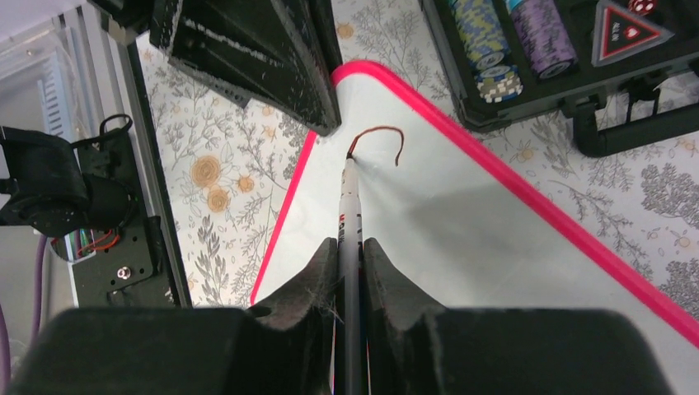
- The surface at 266,169 — depth (centimetres)?
- Approx. 41.9 centimeters
- The surface at 70,192: more than 20 centimeters from the lens or not?
- Yep
- the depth at the surface at 387,34 (centimetres)?
- Approx. 42.3 centimeters
- Out of the surface at 23,224 and the surface at 537,207, which is closer in?
- The surface at 537,207
